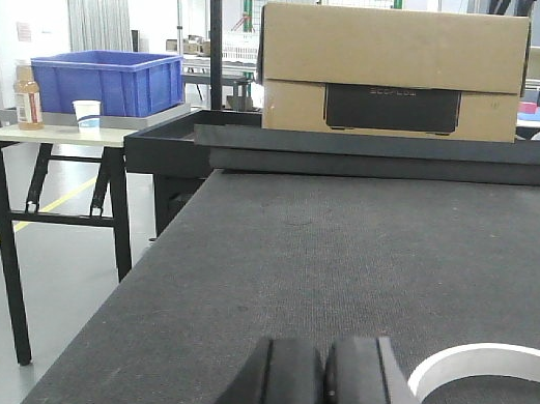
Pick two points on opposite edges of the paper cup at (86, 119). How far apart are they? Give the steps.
Physical size ≈ 7.7 cm
Endpoints: (86, 101), (86, 131)
Size in pixels = 131 - 101 = 30 px
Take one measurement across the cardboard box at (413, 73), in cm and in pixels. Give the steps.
Physical size ≈ 45.8 cm
Endpoints: (260, 65), (522, 80)
Size in pixels = sqrt((522 - 260)^2 + (80 - 65)^2) = 262 px
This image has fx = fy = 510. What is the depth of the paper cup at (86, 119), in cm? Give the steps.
Distance = focal length * physical size / size in pixels = 510 * 7.7 / 30 = 130.9 cm
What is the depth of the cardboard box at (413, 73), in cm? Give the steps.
Distance = focal length * physical size / size in pixels = 510 * 45.8 / 262 = 89.2 cm
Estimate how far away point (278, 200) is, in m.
0.785
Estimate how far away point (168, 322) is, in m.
0.438
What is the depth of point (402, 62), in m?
0.886
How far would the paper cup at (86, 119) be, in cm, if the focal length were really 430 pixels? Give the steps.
Distance = focal length * physical size / size in pixels = 430 * 7.7 / 30 = 110.4 cm
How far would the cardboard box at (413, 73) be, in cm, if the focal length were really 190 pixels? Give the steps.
Distance = focal length * physical size / size in pixels = 190 * 45.8 / 262 = 33.2 cm
